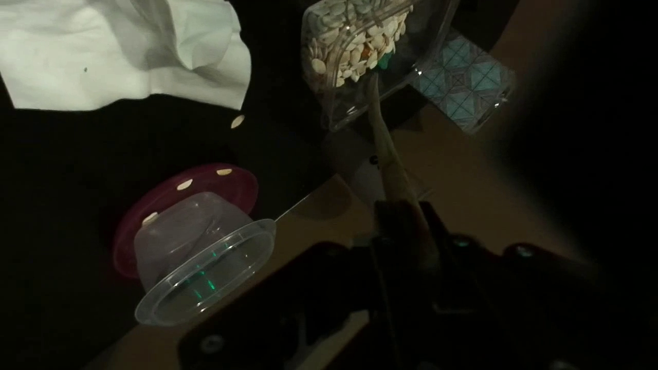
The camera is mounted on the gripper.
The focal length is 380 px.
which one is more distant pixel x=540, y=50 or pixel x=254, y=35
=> pixel x=540, y=50
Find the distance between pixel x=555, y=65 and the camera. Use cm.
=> 76.5 centimetres
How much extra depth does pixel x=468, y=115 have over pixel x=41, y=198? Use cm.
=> 26.8 centimetres
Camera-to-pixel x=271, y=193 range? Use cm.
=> 58.6 centimetres
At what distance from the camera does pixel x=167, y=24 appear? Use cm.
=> 22.2 centimetres
